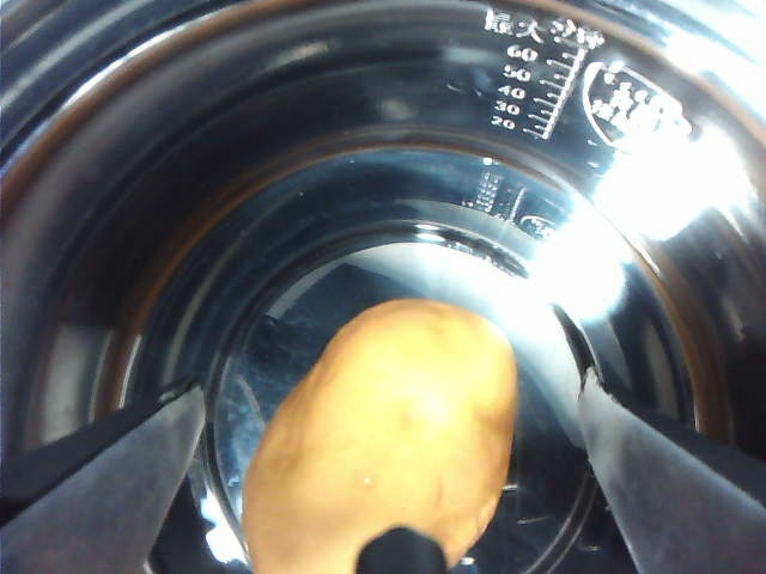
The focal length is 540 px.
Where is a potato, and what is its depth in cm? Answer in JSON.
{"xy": [391, 435], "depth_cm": 11.3}
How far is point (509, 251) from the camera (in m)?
0.18
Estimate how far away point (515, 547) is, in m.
0.17
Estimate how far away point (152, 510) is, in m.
0.09
